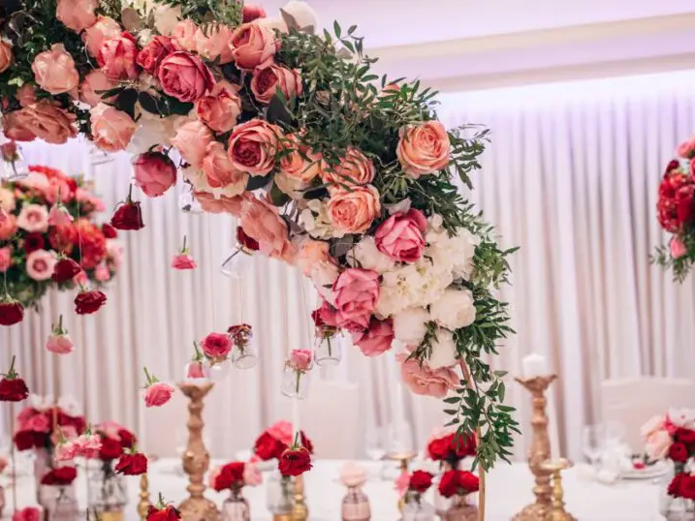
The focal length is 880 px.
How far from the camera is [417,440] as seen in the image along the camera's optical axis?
5.87 meters

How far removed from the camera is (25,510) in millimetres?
2889

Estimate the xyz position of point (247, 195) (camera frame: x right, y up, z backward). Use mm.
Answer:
(-190, 125, -1685)

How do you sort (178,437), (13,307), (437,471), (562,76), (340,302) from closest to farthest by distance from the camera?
1. (340,302)
2. (13,307)
3. (437,471)
4. (178,437)
5. (562,76)

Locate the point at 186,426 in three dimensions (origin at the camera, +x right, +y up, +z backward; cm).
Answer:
(-60, -62, -329)

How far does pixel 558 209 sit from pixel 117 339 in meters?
3.30

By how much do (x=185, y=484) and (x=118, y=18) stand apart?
7.94ft

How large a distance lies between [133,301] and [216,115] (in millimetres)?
5141

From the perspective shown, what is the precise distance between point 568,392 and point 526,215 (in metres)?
1.18

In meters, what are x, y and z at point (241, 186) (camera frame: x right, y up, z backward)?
(-0.19, 0.14, -1.62)

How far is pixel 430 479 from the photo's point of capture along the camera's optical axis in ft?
8.85

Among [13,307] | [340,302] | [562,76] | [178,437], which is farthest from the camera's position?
[562,76]

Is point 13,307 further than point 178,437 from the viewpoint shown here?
No

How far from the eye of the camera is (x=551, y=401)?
5.65m

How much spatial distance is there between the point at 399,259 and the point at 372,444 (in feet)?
7.89

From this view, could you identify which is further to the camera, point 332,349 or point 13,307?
point 13,307

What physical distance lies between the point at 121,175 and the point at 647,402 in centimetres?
399

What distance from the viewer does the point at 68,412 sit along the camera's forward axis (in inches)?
141

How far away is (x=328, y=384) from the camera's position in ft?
16.3

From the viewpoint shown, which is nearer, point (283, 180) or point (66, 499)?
point (283, 180)

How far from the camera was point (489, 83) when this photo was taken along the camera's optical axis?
5.43 m

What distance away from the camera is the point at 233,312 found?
20.6 feet

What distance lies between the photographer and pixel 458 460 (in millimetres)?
2783
